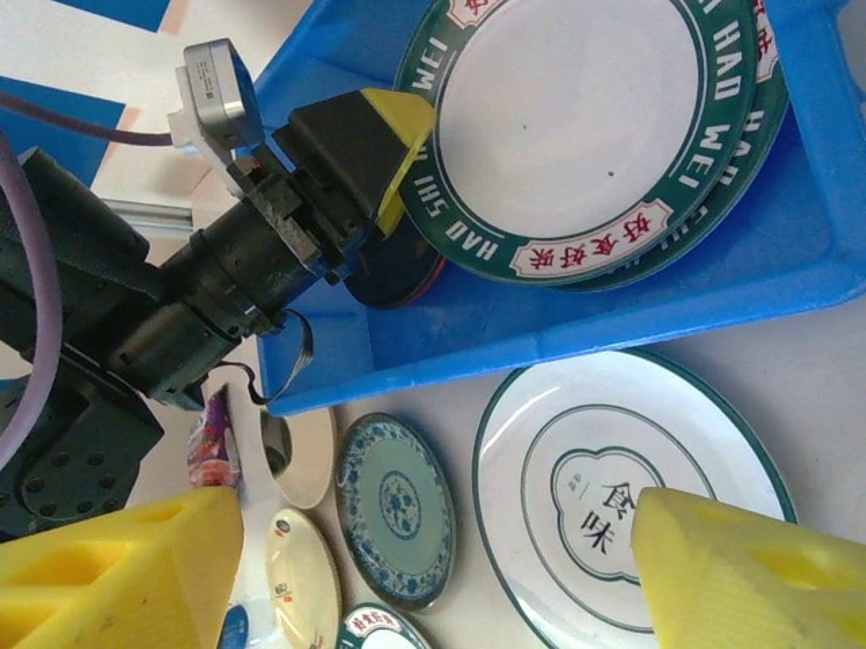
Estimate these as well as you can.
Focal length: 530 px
Which way to the teal patterned plate at pixel x=395, y=507 from the tool tip, left or right? -> left
The green-edged white plate at pixel x=771, y=93 closer than 40 cm to the fingertips? (yes/no) -> yes
Along the viewing direction, how far away is the teal patterned plate at pixel x=395, y=507, in cm? -> 42.8 cm
